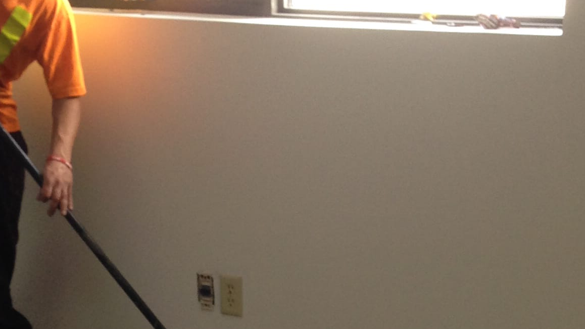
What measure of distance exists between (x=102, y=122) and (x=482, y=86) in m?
1.00

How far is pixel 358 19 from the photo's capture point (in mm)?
2345

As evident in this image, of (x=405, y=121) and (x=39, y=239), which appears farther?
(x=39, y=239)

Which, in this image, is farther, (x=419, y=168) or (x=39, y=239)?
(x=39, y=239)

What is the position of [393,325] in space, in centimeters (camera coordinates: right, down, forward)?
(23, 37, 234)

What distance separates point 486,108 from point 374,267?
461 millimetres

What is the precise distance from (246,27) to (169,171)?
43 cm

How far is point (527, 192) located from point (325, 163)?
1.53ft

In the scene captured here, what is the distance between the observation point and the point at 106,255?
243 centimetres

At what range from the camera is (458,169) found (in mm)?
2193

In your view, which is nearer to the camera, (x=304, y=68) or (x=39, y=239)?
(x=304, y=68)

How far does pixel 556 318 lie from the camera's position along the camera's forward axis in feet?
7.09

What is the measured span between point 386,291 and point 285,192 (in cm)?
33

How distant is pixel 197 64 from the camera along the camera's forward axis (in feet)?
8.02

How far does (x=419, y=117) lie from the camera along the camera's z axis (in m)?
2.21

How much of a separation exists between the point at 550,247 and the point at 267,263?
69 centimetres

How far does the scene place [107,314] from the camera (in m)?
2.69

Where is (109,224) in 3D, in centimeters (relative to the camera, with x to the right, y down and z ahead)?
(-48, 16, 263)

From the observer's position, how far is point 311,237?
7.84 feet

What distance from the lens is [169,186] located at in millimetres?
2542

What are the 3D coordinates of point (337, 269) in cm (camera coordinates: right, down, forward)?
(11, 25, 237)
